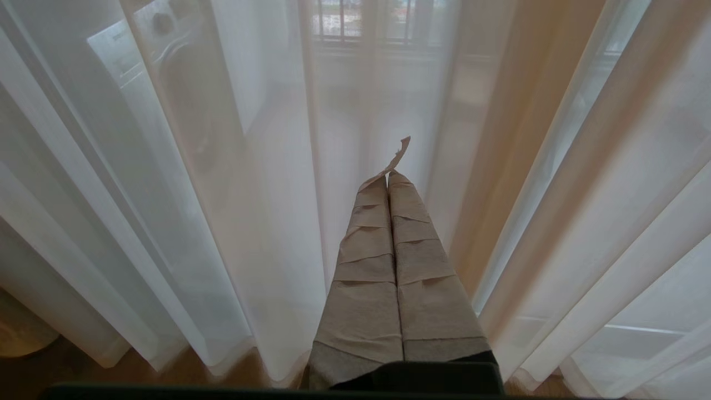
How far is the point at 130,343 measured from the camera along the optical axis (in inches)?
38.37

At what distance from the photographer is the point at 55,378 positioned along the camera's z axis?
1.034 m
